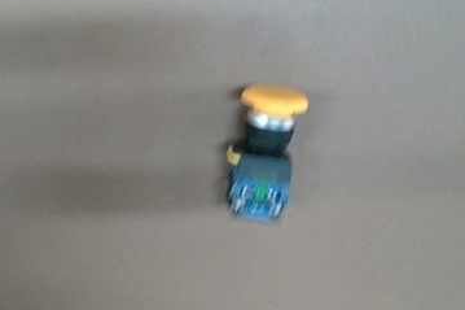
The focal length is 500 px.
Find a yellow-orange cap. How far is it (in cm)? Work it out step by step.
Location: (275, 100)
Edges: (243, 94), (308, 107)
Size in pixels = √((308 - 243)² + (107 - 94)²) = 66 px
Actual size ≈ 3.9 cm
Distance from the camera = focal length × actual size / size in pixels = 500 × 3.9 / 66 = 29.5 cm
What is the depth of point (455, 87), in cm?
31.2
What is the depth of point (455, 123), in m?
0.318
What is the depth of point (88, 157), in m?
0.330
